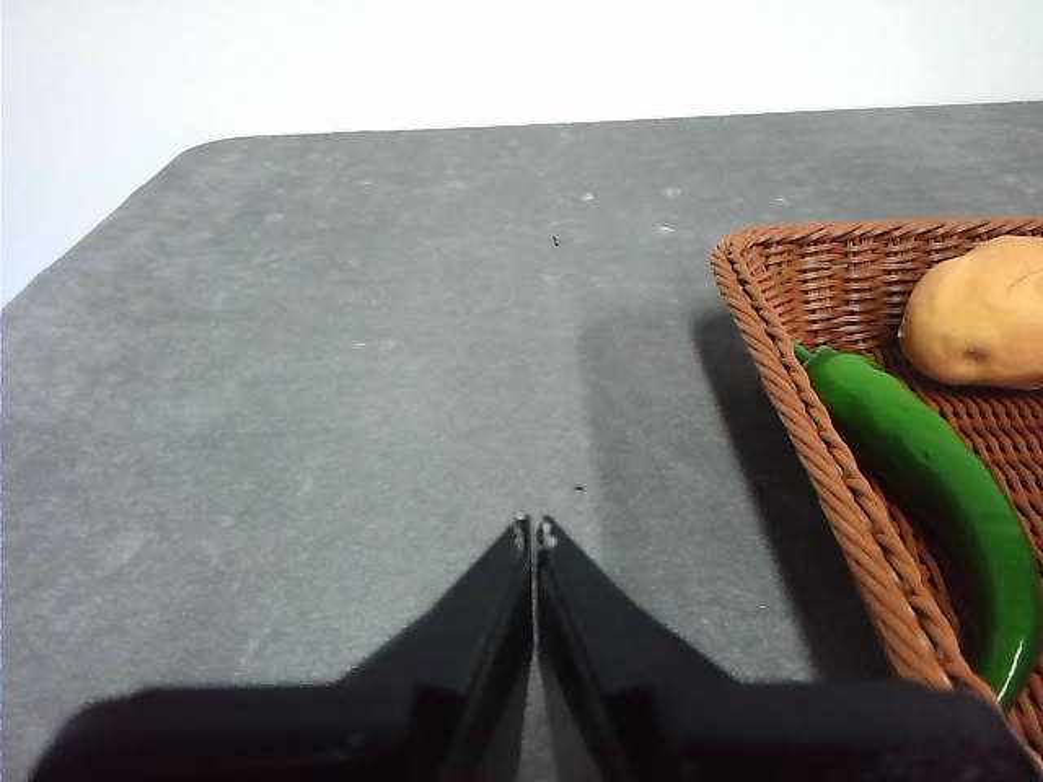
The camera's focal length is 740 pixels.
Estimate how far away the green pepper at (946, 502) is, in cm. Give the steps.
Physical span ≈ 3.0 cm
Edges: (915, 521), (992, 476)
Span in pixels = √((992 - 915)² + (521 - 476)²) = 89 px
Depth = focal length · physical span / span in pixels = 740 · 3.0 / 89 = 24.9 cm
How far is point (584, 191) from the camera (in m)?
0.581
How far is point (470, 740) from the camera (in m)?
0.075
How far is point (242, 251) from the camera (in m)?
0.510
